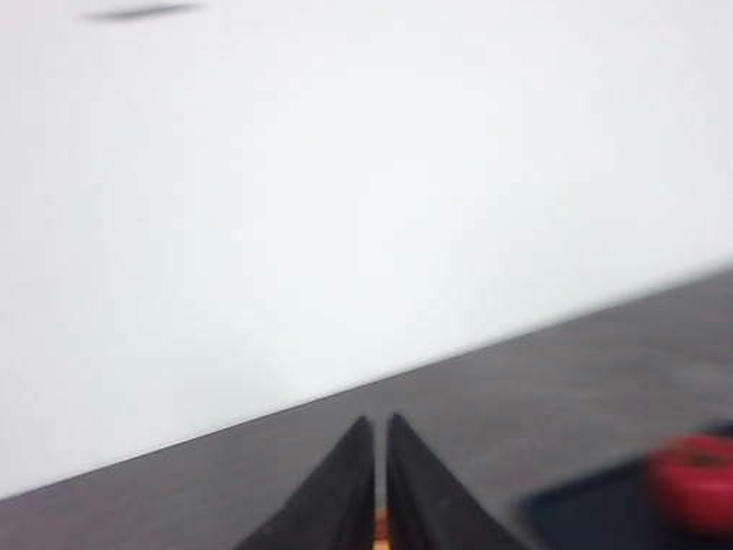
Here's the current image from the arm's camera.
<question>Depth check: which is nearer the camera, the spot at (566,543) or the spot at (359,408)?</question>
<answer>spot at (566,543)</answer>
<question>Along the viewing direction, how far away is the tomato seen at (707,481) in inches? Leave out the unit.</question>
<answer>19.5</answer>
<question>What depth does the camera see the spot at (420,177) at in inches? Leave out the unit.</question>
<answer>30.5</answer>
